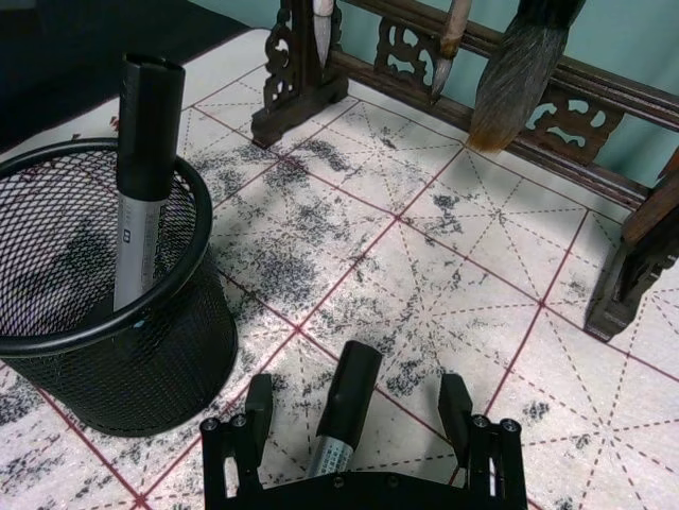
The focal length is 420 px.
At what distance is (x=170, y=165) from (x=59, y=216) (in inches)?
5.09

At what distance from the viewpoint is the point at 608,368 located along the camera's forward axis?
0.698 feet

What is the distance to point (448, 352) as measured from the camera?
21.3 centimetres

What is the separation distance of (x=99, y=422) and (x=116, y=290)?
0.057m

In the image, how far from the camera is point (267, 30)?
406mm

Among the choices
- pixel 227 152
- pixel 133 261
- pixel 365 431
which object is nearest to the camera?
pixel 133 261

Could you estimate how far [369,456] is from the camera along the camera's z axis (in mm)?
182

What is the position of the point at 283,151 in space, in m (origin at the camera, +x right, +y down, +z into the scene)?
(-0.039, -0.075, 0.303)

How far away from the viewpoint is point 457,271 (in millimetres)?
244

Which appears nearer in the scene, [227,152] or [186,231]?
[186,231]

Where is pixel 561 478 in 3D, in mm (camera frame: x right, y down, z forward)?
(98, 98, 181)

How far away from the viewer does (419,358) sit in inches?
8.30

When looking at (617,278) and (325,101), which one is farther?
(325,101)

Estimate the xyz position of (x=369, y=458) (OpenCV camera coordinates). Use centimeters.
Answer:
(1.4, 8.9, 18.2)

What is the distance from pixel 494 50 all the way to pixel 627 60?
0.141 metres

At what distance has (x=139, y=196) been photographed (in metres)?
0.141

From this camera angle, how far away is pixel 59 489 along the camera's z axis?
0.167m

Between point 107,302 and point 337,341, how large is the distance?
4.95 inches

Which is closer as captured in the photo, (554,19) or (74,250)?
(554,19)

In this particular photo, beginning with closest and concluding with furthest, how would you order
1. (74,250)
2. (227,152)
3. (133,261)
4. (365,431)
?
(133,261) < (365,431) < (74,250) < (227,152)

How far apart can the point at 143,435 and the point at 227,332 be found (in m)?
0.056

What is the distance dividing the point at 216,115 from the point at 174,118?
0.673 ft

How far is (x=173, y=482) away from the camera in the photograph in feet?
0.564
